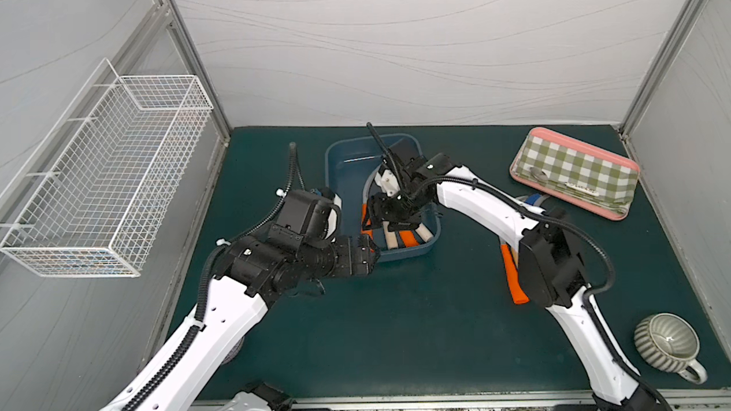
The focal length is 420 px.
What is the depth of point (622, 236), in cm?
103.0
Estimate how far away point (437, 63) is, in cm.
110.4
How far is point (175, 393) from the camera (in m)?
0.414
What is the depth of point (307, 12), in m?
0.986
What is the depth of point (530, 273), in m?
0.603
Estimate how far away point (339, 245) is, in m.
0.671
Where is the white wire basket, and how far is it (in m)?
(91, 197), 0.690 m
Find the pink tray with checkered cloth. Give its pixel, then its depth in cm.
(579, 172), 113.2 cm
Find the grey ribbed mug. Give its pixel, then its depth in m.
(668, 341), 0.849 m
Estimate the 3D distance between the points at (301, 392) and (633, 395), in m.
0.578
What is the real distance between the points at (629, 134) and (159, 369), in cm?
127.5
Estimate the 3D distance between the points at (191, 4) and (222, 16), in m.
0.067
